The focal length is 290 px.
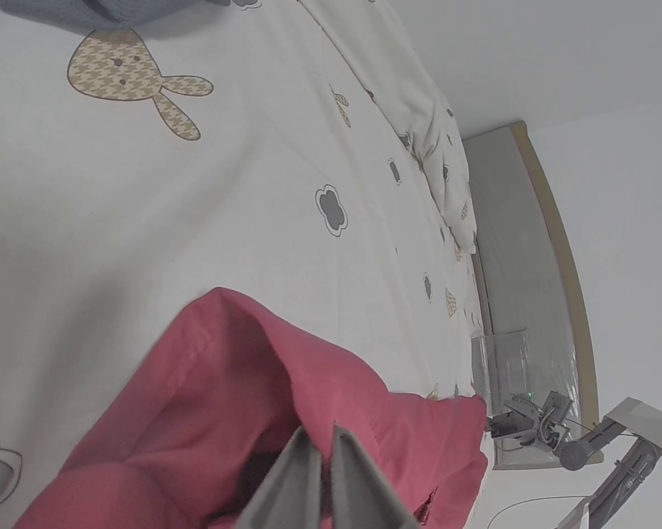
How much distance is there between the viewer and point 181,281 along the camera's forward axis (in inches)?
4.68

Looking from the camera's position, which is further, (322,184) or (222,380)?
(322,184)

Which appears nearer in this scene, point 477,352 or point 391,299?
point 391,299

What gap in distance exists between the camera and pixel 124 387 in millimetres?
83

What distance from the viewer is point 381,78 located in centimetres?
45.2

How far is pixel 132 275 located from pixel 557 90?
5.257ft

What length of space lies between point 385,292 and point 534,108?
1.43 m

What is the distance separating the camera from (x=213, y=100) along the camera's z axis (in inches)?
6.23

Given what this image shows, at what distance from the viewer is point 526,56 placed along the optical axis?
85.4 cm

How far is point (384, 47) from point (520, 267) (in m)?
0.99

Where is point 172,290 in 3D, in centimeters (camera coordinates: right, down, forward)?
(-6.8, 1.1, 11.4)

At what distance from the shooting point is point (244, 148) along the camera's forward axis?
0.568 feet

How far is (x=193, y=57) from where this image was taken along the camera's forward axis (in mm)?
149

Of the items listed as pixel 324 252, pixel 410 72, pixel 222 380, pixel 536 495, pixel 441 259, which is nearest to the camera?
pixel 222 380

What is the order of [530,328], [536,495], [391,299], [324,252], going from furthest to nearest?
[530,328] → [536,495] → [391,299] → [324,252]

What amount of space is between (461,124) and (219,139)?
1424 mm

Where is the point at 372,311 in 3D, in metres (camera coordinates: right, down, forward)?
(0.039, 0.044, 0.269)

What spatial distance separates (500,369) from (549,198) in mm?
876

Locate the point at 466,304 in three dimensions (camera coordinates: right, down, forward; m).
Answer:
(0.377, 0.110, 0.761)

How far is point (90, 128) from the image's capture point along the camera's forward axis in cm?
9.4

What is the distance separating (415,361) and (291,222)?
0.775ft

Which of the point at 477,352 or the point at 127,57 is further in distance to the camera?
the point at 477,352

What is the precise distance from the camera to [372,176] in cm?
36.2
